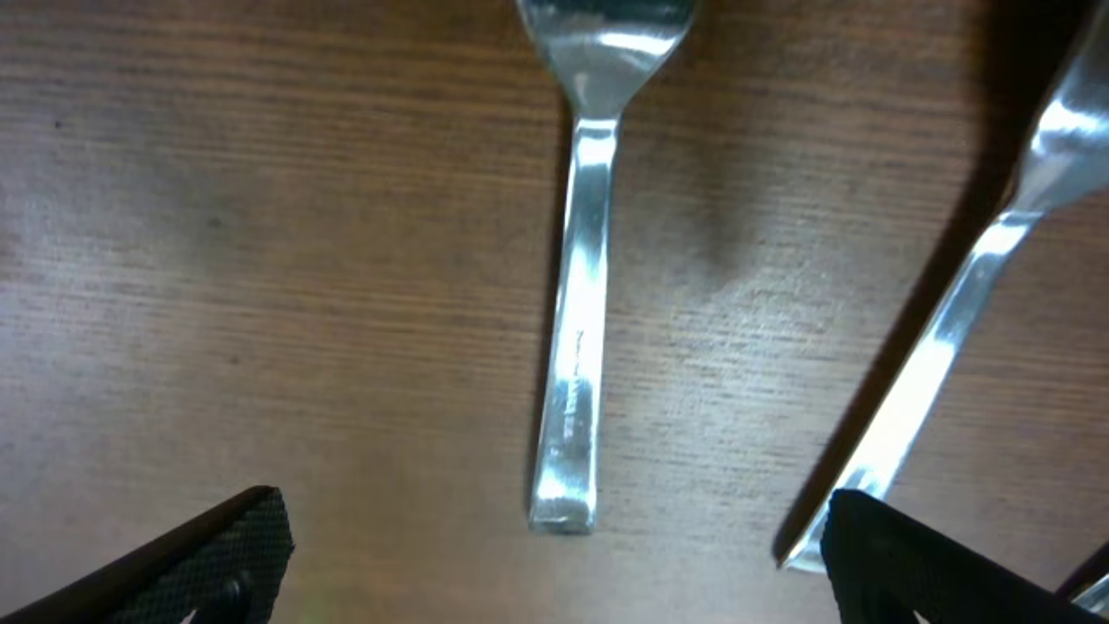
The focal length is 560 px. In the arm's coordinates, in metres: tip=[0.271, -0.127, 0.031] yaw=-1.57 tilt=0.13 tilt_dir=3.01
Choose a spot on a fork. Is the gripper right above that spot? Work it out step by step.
Fork: at (581, 312)
Going straight down, the gripper lands at: (552, 370)
Offset right in the image: about 0.006 m
Offset up in the image: about 0.016 m
Image right, in the arm's axes = (cos(yaw), sin(yaw)) = (cos(-1.57), sin(-1.57)) = (0.001, -1.000)
Image up, in the arm's axes = (-sin(yaw), cos(yaw)) = (1.000, 0.001)
Move = offset right * image right + offset up * image up = 0.006 * (0.001, -1.000) + 0.016 * (1.000, 0.001) = (0.016, -0.006) m
Target = tip + move = (0.271, -0.127) + (0.016, -0.006) = (0.287, -0.133) m
Length of the move = sqrt(0.016^2 + (-0.006)^2) = 0.017 m
Lined up (within 0.02 m)? 0.017 < 0.02, so yes
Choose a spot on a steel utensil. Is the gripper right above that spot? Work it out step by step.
Steel utensil: at (971, 312)
Going straight down, the gripper lands at: (552, 370)
Offset right in the image: about 0.087 m
Offset up in the image: about 0.019 m
Image right, in the arm's axes = (cos(yaw), sin(yaw)) = (cos(-1.57), sin(-1.57)) = (0.001, -1.000)
Image up, in the arm's axes = (-sin(yaw), cos(yaw)) = (1.000, 0.001)
Move = offset right * image right + offset up * image up = 0.087 * (0.001, -1.000) + 0.019 * (1.000, 0.001) = (0.019, -0.087) m
Target = tip + move = (0.271, -0.127) + (0.019, -0.087) = (0.290, -0.214) m
Length of the move = sqrt(0.019^2 + (-0.087)^2) = 0.089 m
Lined up (within 0.02 m)? 0.089 >= 0.02, so no
